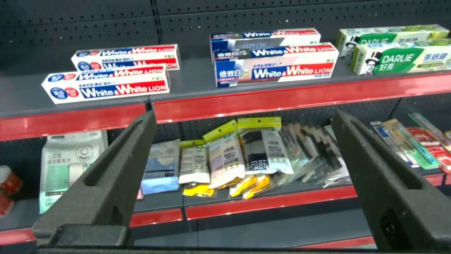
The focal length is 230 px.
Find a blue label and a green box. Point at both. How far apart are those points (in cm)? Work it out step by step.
Blue label: pixel (58, 92), depth ≈ 41.6 cm
Green box: pixel (402, 57), depth ≈ 44.4 cm
Gap in the image plane ≈ 64.1 cm
Depth gap = 44.4 - 41.6 = 2.8 cm
Straight-line distance = sqrt(gap in the image plane^2 + depth gap^2) = sqrt(64.1^2 + 2.8^2) = 64.2 cm
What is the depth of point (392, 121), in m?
0.930
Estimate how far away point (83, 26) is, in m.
0.596
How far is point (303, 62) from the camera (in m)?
0.426
